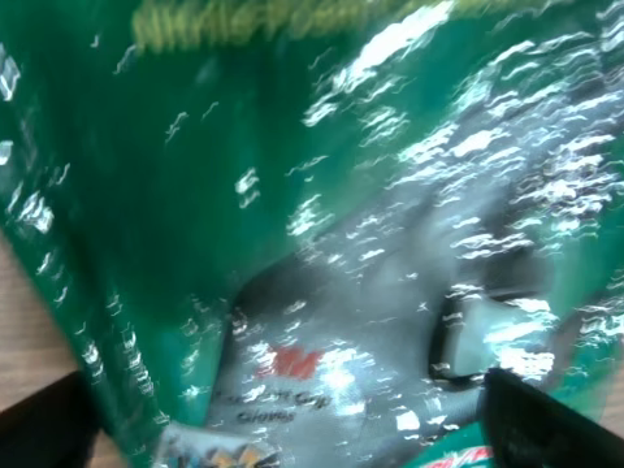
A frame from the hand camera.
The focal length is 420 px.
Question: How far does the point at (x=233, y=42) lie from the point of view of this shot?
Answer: I'd estimate 0.06 m.

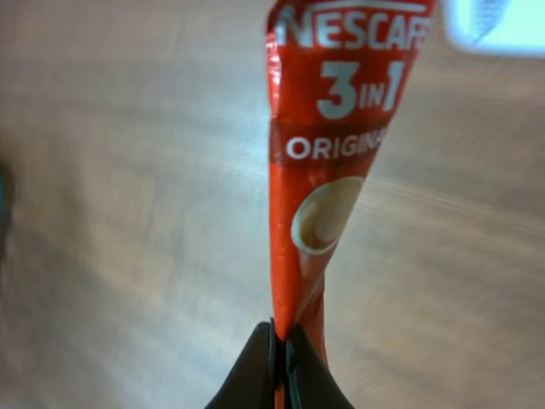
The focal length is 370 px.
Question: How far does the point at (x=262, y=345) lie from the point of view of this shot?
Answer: I'd estimate 0.08 m.

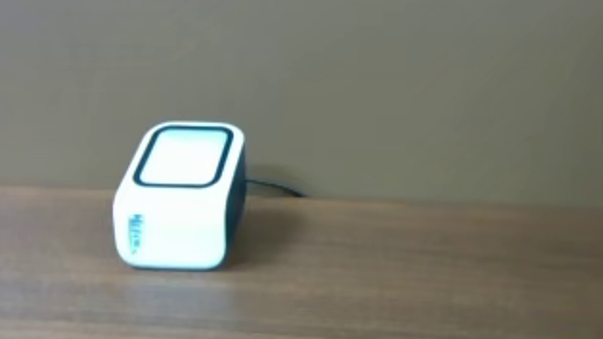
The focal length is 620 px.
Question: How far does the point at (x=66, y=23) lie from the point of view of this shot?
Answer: I'd estimate 0.63 m.

